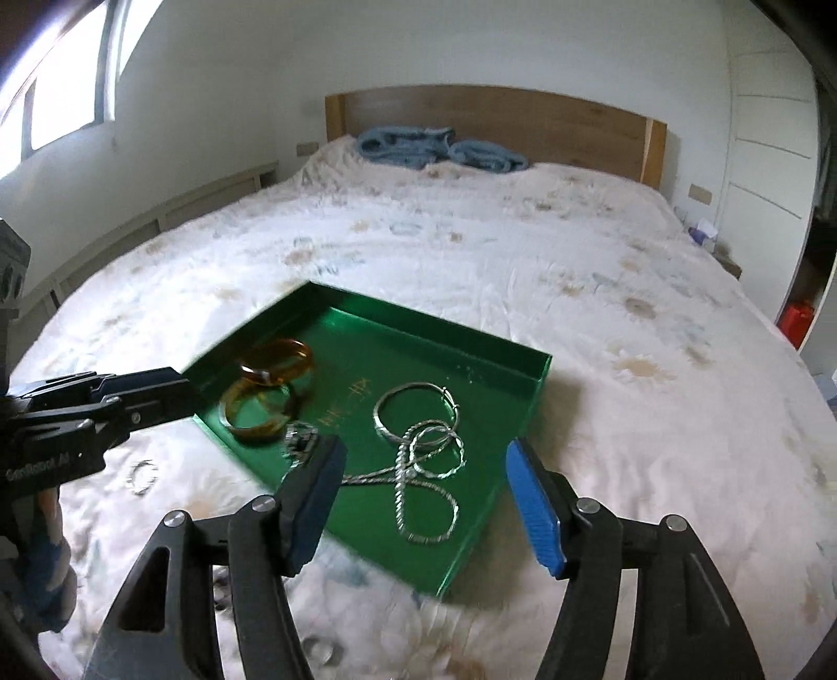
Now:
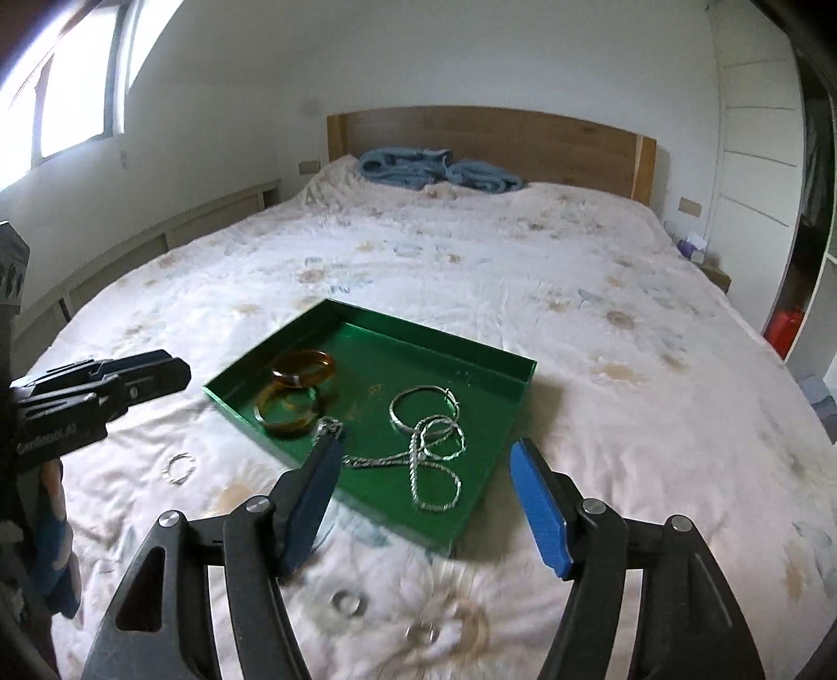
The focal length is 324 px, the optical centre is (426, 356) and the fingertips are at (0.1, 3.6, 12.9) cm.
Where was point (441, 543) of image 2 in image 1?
[432, 583]
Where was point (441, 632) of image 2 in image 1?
out of view
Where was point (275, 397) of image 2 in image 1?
[246, 395]
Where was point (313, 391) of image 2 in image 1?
[286, 389]
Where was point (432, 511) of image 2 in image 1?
[421, 543]
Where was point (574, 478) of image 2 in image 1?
[584, 489]
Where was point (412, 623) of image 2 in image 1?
[395, 675]
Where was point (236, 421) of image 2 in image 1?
[203, 424]
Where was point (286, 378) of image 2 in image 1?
[255, 374]
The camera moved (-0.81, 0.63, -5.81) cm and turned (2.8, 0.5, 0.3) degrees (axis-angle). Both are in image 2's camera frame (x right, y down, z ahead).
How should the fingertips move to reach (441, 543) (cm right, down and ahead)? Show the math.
Match in image 1: (432, 583)
Lens distortion: too large to triangulate
Depth ≈ 18.5 cm
Right of the camera ≈ 1.0 cm
Down from the camera ≈ 12.2 cm
Offset = (right, down, depth) - fingertips = (1.0, 12.2, 18.5) - (0.1, 3.6, 12.9) = (0.9, 8.6, 5.6) cm
Is that point where the fingertips would close? no
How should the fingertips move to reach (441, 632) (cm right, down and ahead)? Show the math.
Match in image 1: out of view, so can't triangulate
Depth ≈ 15.5 cm
Right of the camera ≈ 1.0 cm
Down from the camera ≈ 18.2 cm
Offset = (right, down, depth) - fingertips = (1.0, 18.2, 15.5) - (0.1, 3.6, 12.9) = (0.9, 14.6, 2.6) cm
Is that point where the fingertips would close? no
